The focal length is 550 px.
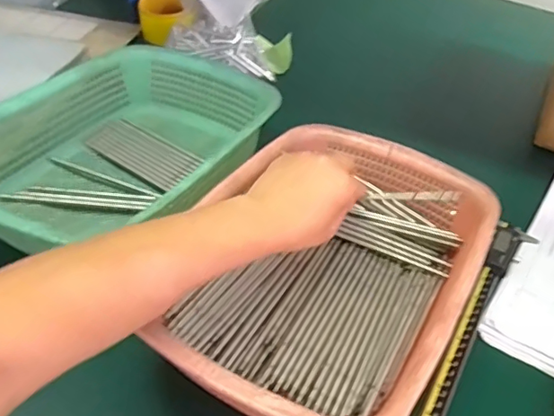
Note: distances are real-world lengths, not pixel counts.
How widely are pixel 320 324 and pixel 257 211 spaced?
11.9cm

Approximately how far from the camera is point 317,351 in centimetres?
43.0

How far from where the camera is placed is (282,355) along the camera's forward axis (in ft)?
1.401

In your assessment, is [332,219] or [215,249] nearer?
[215,249]

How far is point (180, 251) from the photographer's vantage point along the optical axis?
33.5 centimetres

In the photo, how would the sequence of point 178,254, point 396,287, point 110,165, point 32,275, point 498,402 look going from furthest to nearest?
1. point 110,165
2. point 396,287
3. point 498,402
4. point 178,254
5. point 32,275

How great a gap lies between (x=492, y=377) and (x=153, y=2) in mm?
683

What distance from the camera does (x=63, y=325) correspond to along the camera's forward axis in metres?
0.277

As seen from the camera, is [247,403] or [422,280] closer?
[247,403]

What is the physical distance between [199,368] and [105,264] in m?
0.095

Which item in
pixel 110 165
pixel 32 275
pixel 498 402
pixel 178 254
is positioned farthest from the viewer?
pixel 110 165

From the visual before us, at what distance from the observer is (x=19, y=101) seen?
55.6 cm

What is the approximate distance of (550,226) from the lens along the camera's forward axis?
21.69 inches

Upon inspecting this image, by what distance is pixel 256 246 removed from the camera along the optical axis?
38.2 cm

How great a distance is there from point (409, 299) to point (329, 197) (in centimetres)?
12.6

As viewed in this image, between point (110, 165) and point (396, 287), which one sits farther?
point (110, 165)

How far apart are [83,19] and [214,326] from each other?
640 mm

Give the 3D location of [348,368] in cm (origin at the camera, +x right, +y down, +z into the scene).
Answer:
(5.6, 12.1, 41.7)

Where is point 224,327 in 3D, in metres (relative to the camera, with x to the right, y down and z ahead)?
(-0.039, 0.094, 0.444)

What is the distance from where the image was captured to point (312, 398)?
39.5cm

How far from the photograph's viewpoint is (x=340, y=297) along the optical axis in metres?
0.471

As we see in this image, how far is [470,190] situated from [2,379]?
393 millimetres

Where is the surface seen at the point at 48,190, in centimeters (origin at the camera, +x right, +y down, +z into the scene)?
(-21.7, -1.7, 55.3)
